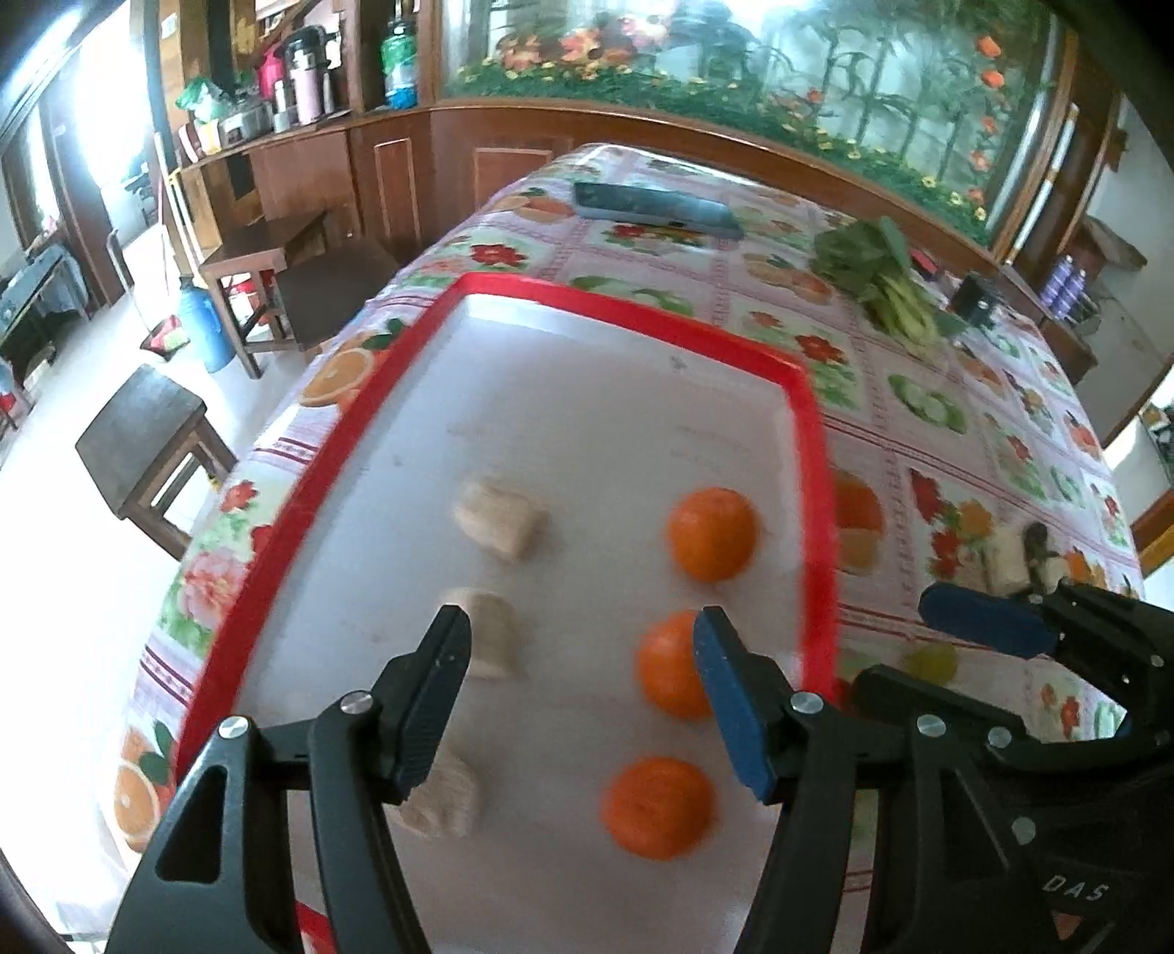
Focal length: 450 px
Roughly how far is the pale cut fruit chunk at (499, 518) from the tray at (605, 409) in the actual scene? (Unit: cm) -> About 8.7 centimetres
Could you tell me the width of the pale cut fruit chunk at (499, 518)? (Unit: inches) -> About 1.2 inches
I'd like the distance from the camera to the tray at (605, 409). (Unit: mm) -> About 214 millimetres
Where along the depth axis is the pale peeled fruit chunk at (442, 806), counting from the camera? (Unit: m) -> About 0.100 metres
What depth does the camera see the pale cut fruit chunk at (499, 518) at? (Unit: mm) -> About 154 millimetres
